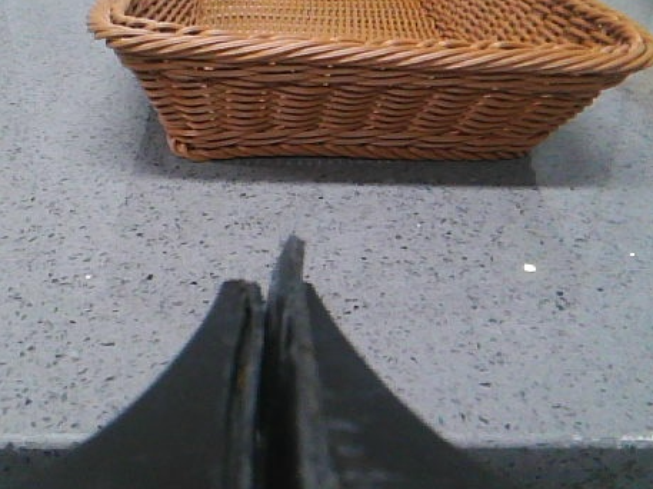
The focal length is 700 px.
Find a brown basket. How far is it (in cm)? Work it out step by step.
Location: (375, 49)
Opposite edges: (95, 35), (652, 35)
Apparent size = 652 − 95 = 557 px
Real size ≈ 23.2 cm
Distance = focal length × real size ÷ apparent size = 700 × 23.2 ÷ 557 = 29.2 cm
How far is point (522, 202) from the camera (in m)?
0.303
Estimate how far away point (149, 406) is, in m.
0.075
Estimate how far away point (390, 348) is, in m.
0.218
